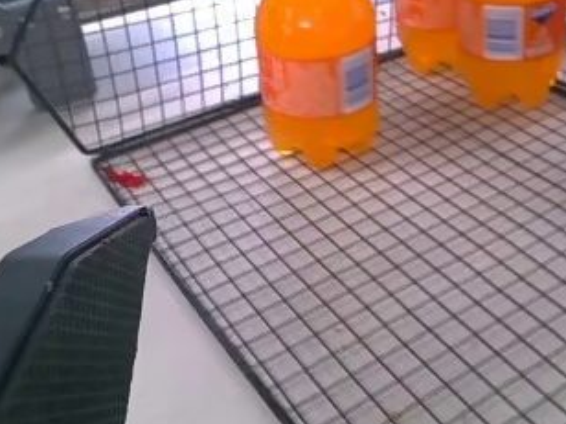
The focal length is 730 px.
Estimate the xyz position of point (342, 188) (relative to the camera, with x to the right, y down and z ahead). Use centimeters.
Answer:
(3.2, -1.3, 37.7)

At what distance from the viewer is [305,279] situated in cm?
32.3

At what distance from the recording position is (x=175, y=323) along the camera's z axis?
308 millimetres

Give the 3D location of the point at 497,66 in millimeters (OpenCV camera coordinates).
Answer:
(120, -82, 399)

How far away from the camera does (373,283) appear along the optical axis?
0.316 m

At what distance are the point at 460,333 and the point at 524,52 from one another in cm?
18.1

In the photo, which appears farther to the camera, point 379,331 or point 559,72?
point 559,72

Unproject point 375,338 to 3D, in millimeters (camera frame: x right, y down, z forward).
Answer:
(37, 50, 290)

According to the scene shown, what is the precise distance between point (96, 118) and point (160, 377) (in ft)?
0.740

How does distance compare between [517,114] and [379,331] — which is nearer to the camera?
[379,331]

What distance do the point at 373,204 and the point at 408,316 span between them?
79 millimetres

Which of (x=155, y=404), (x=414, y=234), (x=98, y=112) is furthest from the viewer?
(x=98, y=112)

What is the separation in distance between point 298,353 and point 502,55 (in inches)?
8.28

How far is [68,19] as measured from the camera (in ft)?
1.504

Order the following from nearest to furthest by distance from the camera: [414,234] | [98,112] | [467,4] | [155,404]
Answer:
[155,404] → [414,234] → [467,4] → [98,112]

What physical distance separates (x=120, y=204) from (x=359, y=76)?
0.456ft

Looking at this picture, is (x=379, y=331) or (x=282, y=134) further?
(x=282, y=134)

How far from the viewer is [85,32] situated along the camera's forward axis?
20.36 inches

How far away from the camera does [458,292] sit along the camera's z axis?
30.6 centimetres

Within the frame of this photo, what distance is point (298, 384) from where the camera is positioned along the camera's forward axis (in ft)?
0.904

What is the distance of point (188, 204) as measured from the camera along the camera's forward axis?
37.7 cm

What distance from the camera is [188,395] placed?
0.908 ft
